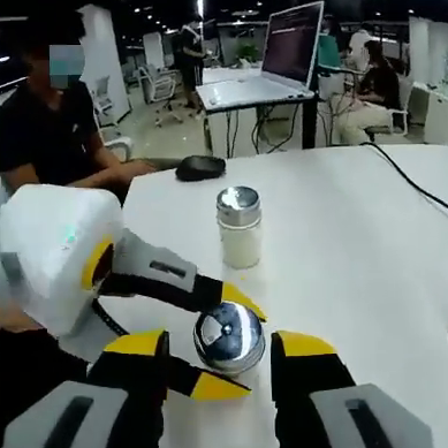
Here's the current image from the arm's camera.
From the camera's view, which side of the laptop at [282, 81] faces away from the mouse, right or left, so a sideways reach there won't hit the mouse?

right

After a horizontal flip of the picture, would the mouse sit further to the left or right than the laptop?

right

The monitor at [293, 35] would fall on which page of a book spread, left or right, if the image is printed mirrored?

left

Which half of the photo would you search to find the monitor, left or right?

right

